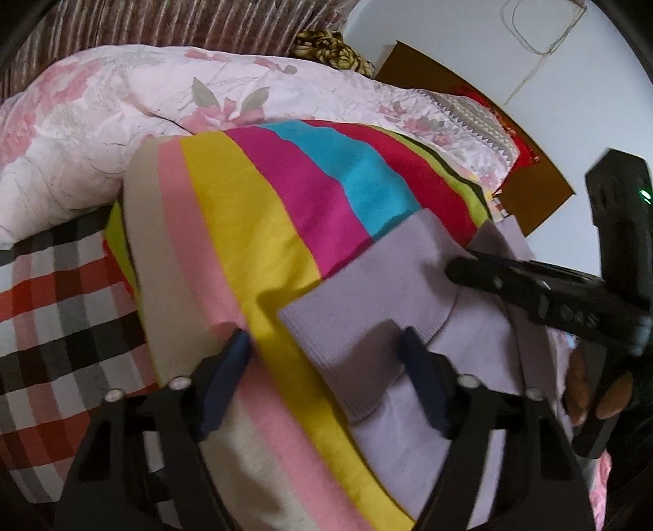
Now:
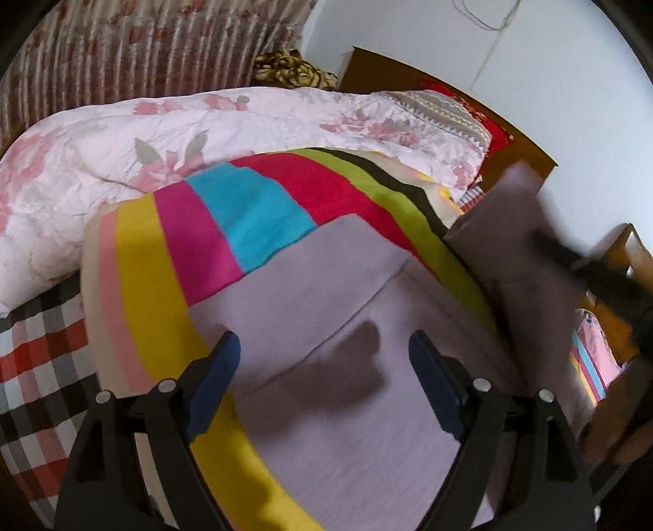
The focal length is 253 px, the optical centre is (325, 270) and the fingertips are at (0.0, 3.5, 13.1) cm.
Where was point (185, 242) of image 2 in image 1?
[287, 183]
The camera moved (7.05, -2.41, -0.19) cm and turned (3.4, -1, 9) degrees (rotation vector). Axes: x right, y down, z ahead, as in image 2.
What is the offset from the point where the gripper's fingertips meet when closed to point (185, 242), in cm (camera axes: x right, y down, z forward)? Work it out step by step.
In image 1: (287, 183)
Lens distortion: too large to triangulate
Depth by eye ≈ 15.9 cm
Right of the camera ≈ -9.9 cm
Down from the camera ≈ -1.9 cm
From the fingertips = (right, down, depth) − fingertips = (-9.9, -1.9, 15.9) − (0.0, 3.5, 13.1) = (-9.9, -5.4, 2.8) cm
Would closing now pinch that exact spot? no
